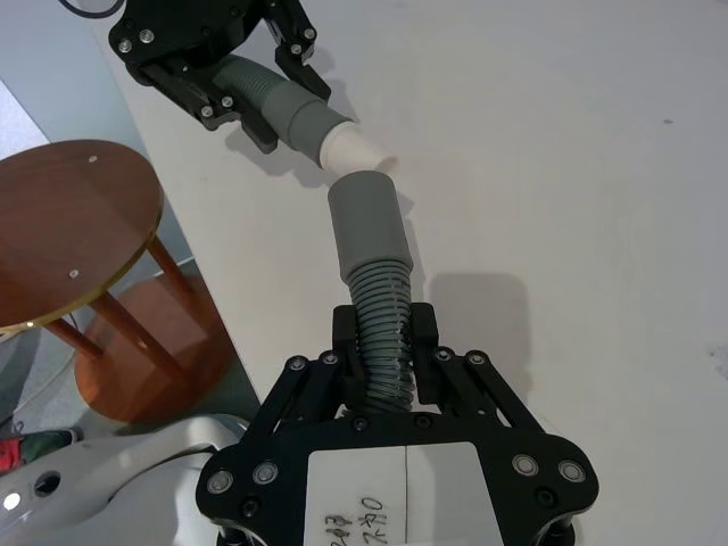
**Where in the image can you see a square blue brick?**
I can't tell, because I don't see any square blue brick.

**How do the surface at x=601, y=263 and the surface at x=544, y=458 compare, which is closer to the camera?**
the surface at x=544, y=458

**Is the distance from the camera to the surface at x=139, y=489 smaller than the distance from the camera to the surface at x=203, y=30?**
nope

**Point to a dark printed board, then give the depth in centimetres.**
There isn't a dark printed board in this view.

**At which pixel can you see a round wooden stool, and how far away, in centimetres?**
x=68, y=228, 68.7 centimeters

